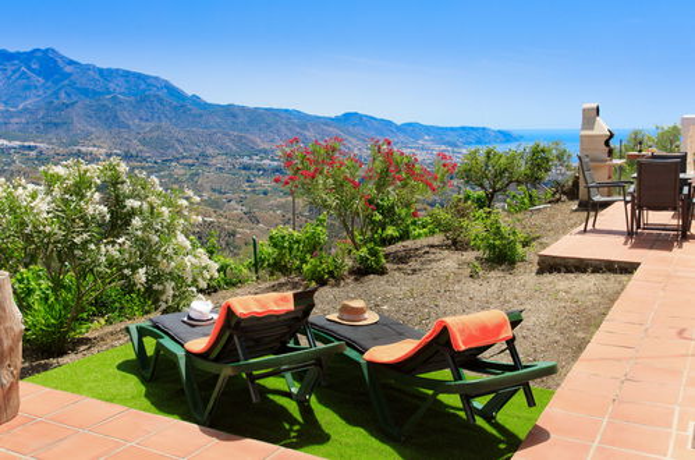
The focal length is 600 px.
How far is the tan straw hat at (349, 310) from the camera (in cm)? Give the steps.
Edge pixels: (325, 316), (379, 316)
Physical size ≈ 37.8 cm
Size in the image = 379 - 325 = 54 px
Depth = focal length * physical size / size in the image = 600 * 37.8 / 54 = 420.0 cm
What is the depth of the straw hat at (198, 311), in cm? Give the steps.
Edge pixels: (187, 310), (212, 310)
Physical size ≈ 17.9 cm
Size in the image = 212 - 187 = 25 px
Depth = focal length * physical size / size in the image = 600 * 17.9 / 25 = 429.6 cm
